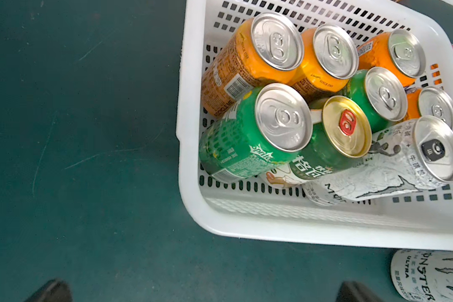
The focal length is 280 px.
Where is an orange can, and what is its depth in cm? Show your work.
Position in the image: (393, 51)
Endpoints: (366, 42), (425, 66)
Size in pixels = sqrt((425 - 366)**2 + (66 - 42)**2) = 64 px
Actual size ~ 6.8 cm
Depth = focal length * actual size / size in pixels = 280 * 6.8 / 64 = 29.8 cm
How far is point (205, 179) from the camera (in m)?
0.31
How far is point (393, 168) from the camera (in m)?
0.24
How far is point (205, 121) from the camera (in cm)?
33.0
